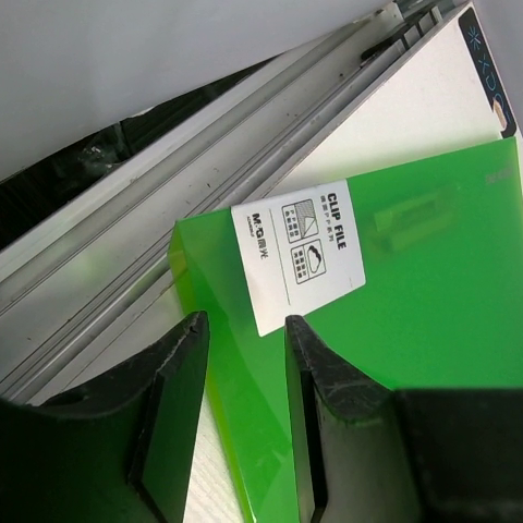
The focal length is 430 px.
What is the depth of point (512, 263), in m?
0.31
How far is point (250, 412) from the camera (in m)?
0.17
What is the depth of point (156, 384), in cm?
8.3
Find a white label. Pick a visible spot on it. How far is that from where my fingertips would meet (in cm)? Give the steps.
Where the fingertips would meet: pixel (242, 313), depth: about 14.9 cm
White label: pixel (299, 242), depth: about 18.6 cm
Forward = object depth - fingertip depth = 18.6 - 14.9 = 3.7 cm
Right of the fingertips: about 2.3 cm
Down from the fingertips: about -2.7 cm
Straight-line distance = sqrt(forward^2 + right^2 + down^2) = sqrt(3.7^2 + 2.3^2 + (-2.7)^2) = 5.1 cm
